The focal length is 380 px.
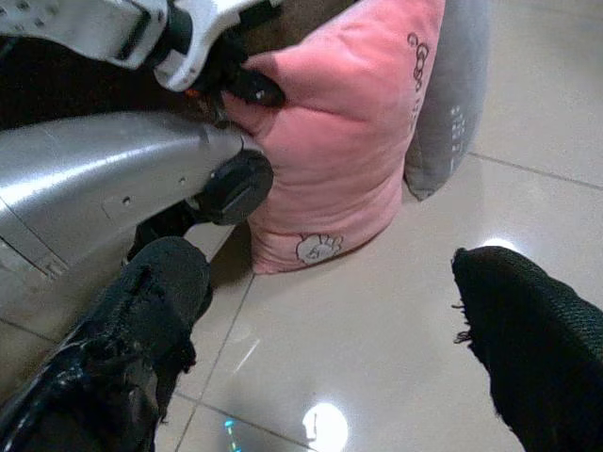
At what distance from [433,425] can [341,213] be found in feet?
1.018

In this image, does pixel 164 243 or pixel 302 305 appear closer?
pixel 164 243

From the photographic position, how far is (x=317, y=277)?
0.618 m

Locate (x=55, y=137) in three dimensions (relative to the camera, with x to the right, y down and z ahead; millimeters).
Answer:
(-159, -56, 249)

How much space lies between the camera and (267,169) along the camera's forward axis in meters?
0.418

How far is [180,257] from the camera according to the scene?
9.1cm

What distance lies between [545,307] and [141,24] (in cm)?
28.0

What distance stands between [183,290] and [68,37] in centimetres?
23.0

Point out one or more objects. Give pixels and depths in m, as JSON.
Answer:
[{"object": "pillow", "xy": [348, 131], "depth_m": 0.433}]

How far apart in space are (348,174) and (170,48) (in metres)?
0.274

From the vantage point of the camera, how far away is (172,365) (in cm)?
7.7

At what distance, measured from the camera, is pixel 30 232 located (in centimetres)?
23.0

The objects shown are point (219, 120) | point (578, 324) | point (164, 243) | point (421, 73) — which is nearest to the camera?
point (578, 324)

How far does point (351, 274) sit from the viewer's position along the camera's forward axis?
0.620 metres

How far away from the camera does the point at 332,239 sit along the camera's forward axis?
0.605 m

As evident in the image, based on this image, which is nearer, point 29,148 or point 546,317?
point 546,317

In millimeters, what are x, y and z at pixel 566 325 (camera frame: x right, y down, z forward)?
(45, 17, 65)

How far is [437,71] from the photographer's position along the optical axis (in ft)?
1.655
